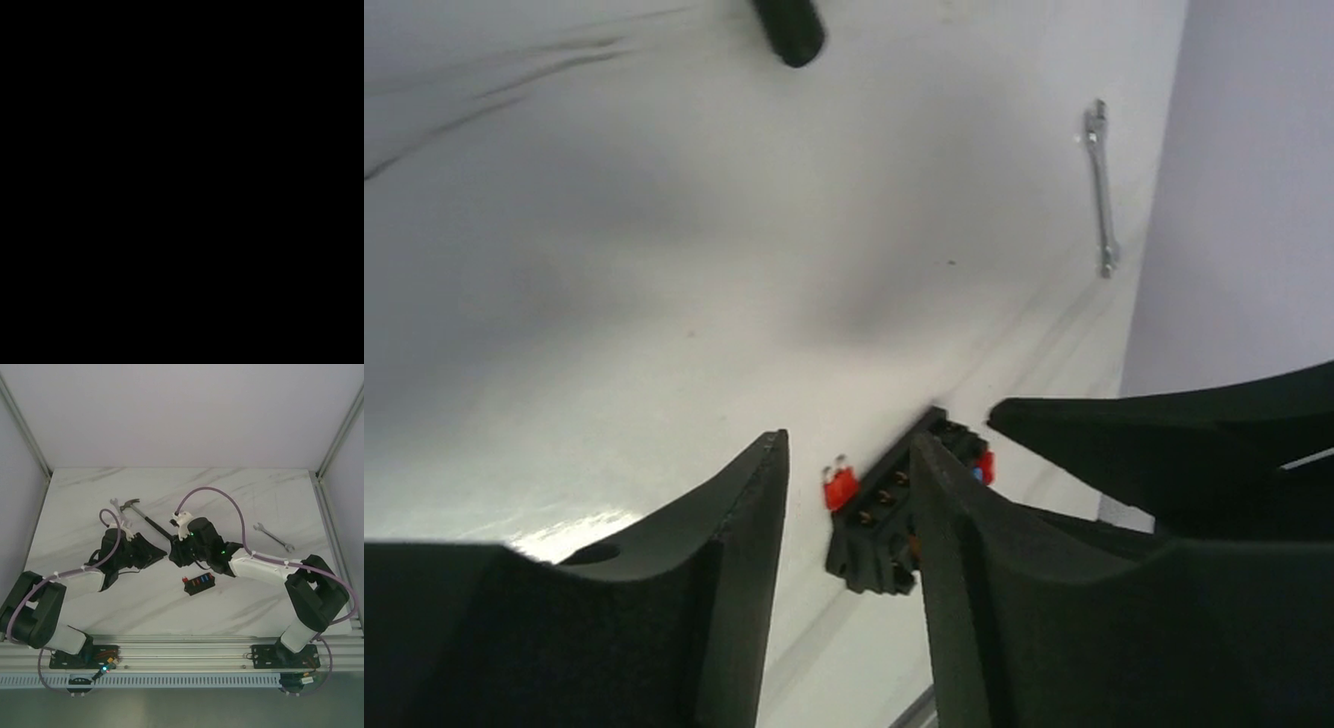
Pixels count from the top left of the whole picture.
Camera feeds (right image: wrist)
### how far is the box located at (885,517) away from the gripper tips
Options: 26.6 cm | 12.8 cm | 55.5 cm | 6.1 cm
12.8 cm

